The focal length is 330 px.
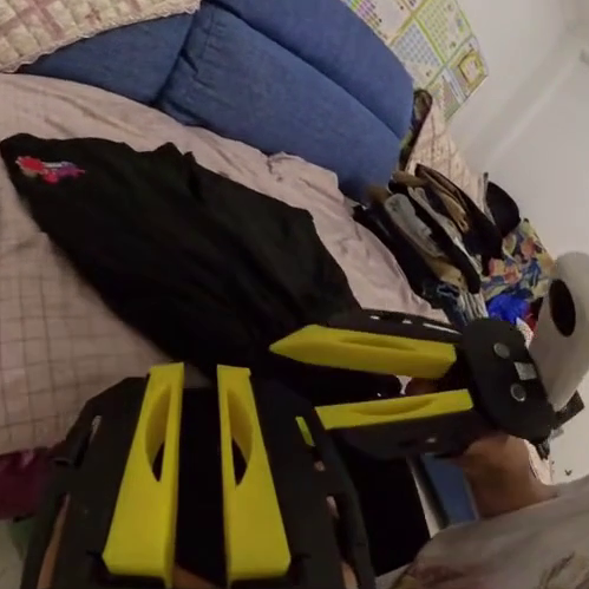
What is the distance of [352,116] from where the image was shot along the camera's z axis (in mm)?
1239

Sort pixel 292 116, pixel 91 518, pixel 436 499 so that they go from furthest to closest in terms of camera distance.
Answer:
pixel 436 499 > pixel 292 116 > pixel 91 518

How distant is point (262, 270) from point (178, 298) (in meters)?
0.198

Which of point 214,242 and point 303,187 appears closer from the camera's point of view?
point 214,242

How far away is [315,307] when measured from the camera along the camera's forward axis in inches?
20.59

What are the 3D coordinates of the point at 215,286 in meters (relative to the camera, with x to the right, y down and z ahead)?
(-0.094, -0.011, 0.397)

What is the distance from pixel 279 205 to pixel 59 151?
45.2cm

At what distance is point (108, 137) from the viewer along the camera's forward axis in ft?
1.768

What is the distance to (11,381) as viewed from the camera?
18.5cm

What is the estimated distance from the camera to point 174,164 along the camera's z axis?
55.1 cm

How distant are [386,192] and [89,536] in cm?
138.7

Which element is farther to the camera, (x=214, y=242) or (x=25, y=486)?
(x=214, y=242)

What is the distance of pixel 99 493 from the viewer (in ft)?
0.187

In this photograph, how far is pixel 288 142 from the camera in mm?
1094

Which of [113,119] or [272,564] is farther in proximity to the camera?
[113,119]

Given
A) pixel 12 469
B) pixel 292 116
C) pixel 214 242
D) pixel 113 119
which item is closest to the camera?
pixel 12 469

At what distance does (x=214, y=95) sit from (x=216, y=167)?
0.929 ft

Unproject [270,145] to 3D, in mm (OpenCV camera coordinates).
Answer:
(-57, -491, 1070)

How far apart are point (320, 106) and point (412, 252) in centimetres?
58.4

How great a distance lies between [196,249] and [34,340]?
0.238m

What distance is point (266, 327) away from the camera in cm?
42.9

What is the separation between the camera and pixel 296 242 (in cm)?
67.0

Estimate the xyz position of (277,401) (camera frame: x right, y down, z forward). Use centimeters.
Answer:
(-0.4, 3.3, 10.0)
